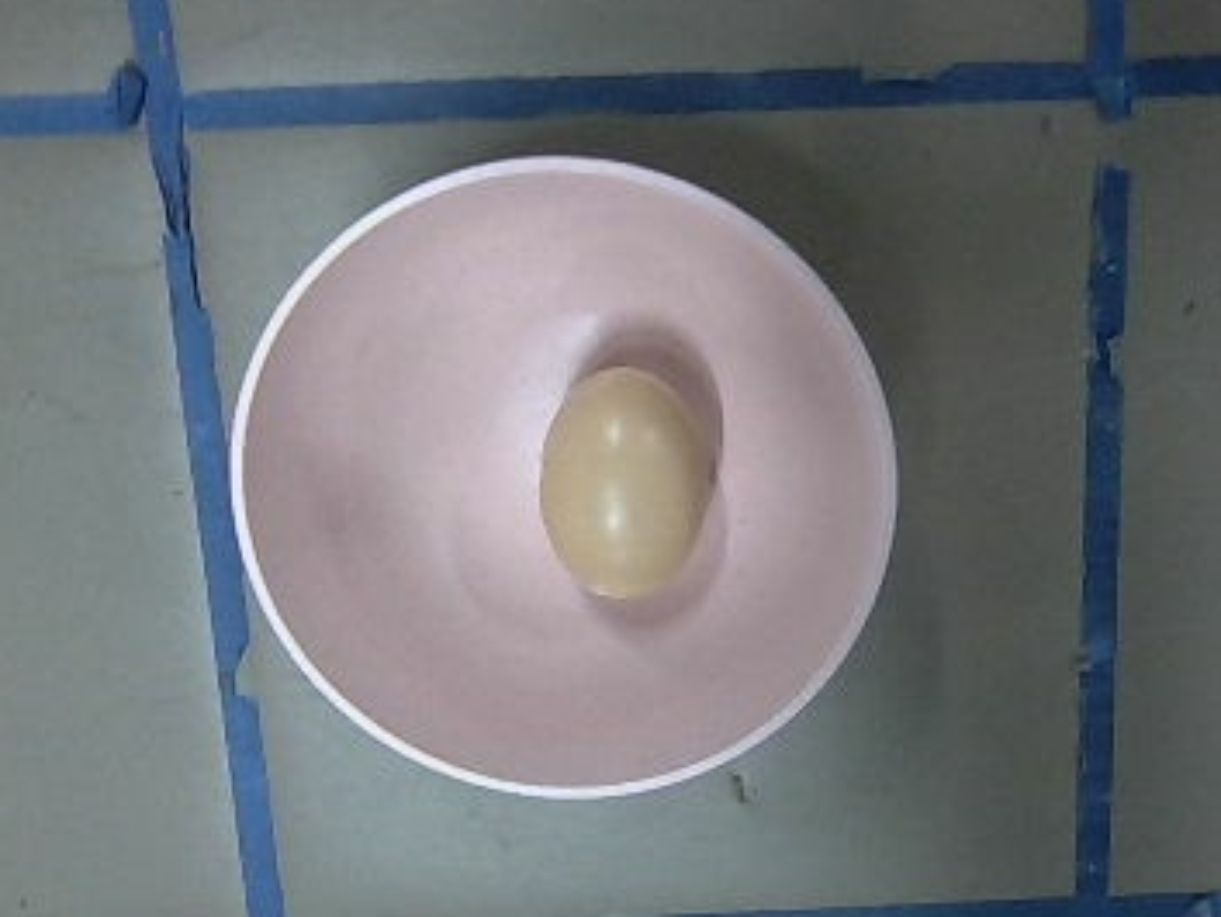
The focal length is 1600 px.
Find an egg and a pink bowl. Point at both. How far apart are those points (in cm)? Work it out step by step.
Egg: pixel (624, 486), depth ≈ 39.3 cm
Pink bowl: pixel (409, 375), depth ≈ 41.0 cm
Offset across the image ≈ 6.3 cm
Depth offset = 41.0 - 39.3 = 1.7 cm
Straight-line distance = sqrt(offset across the image^2 + depth offset^2) = sqrt(6.3^2 + 1.7^2) = 6.5 cm
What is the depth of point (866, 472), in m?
0.39
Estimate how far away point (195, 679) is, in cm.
44.4
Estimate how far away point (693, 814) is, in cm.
46.2
